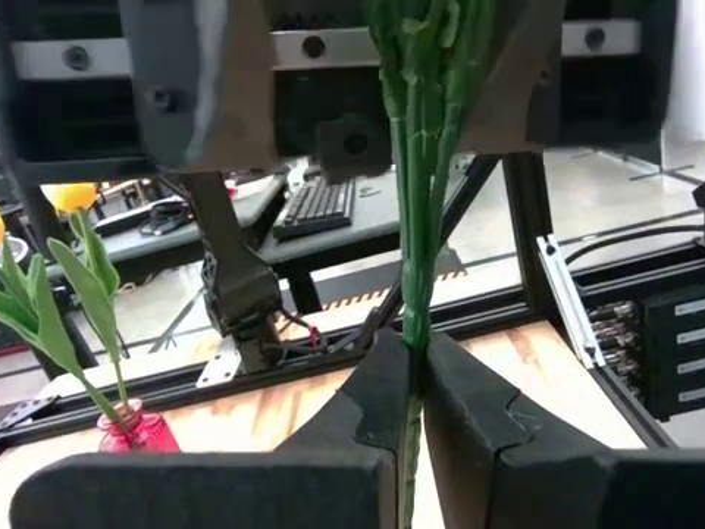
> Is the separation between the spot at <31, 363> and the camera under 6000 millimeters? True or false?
True.
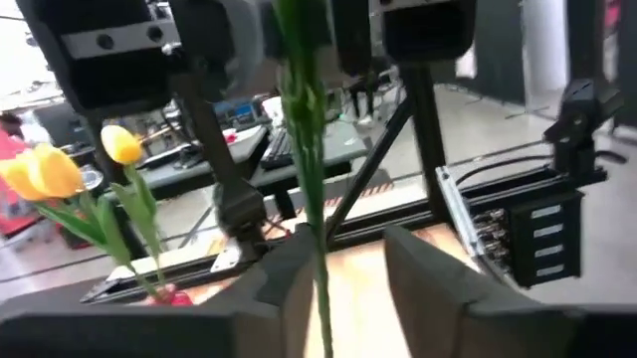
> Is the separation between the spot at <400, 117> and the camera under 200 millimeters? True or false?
False.
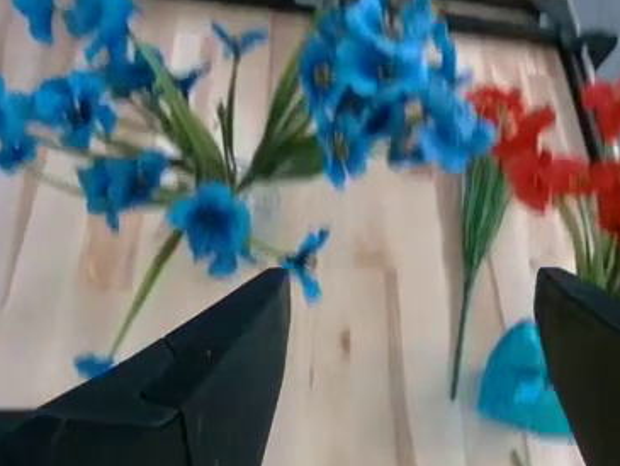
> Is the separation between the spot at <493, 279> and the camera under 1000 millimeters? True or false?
True.
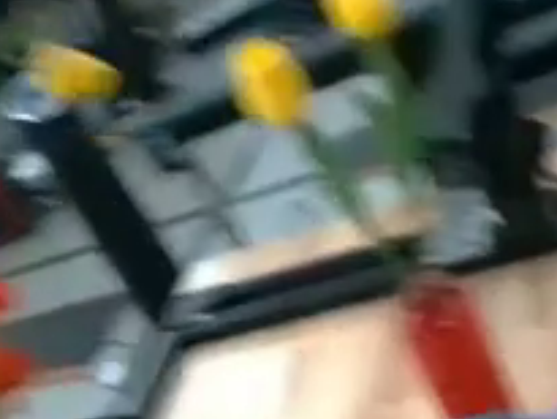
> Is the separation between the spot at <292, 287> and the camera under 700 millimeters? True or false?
False.
